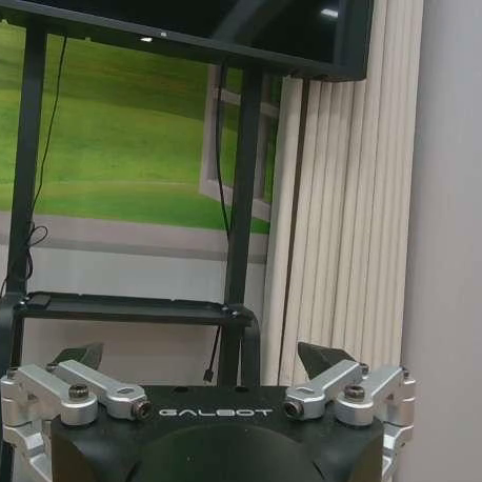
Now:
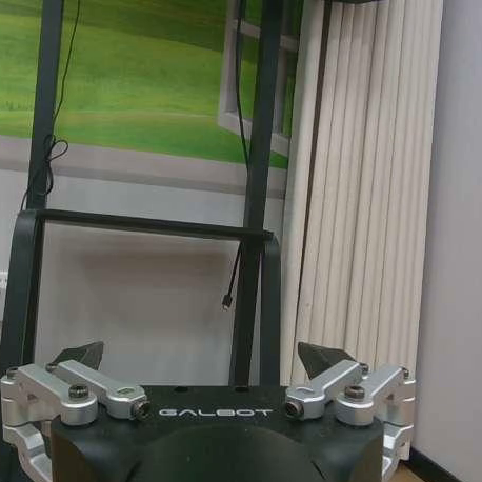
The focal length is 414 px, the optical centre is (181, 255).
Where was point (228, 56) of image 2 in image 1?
[209, 124]
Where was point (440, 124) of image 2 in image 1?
[417, 193]
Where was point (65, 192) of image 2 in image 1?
[47, 262]
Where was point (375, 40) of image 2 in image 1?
[353, 114]
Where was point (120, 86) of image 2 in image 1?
[101, 157]
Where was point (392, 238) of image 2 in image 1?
[370, 308]
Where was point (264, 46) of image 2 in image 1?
[244, 121]
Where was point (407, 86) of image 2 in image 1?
[385, 159]
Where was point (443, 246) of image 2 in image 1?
[420, 315]
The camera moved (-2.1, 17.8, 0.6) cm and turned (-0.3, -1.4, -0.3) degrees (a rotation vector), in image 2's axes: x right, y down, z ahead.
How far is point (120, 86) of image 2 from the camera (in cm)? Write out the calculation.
Match in image 1: (101, 157)
Lens distortion: small
Corrected for the turn = (101, 157) rotated by (0.3, 1.4, 0.3) degrees = (112, 155)
Shift in y = 155 − 86 = 69 px
Pixels from centre = 155 − 255 = -100 px
Depth = (focal length × move down − pixels from centre × move ahead) ÷ shift = (414 × 17.8 − (-100) × 0.6) ÷ 69 = (7369.2 − (-60)) ÷ 69 = 7429.2 ÷ 69 = 107.7 cm
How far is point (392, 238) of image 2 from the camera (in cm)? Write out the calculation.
Match in image 1: (370, 308)
Lens distortion: small
Corrected for the turn = (370, 308) rotated by (0.3, 1.4, 0.3) degrees = (382, 307)
Shift in y = 307 − 238 = 69 px
Pixels from centre = 307 − 255 = 52 px
Depth = (focal length × move down − pixels from centre × move ahead) ÷ shift = (414 × 17.8 − 52 × 0.6) ÷ 69 = (7369.2 − 31.2) ÷ 69 = 7338 ÷ 69 = 106.3 cm
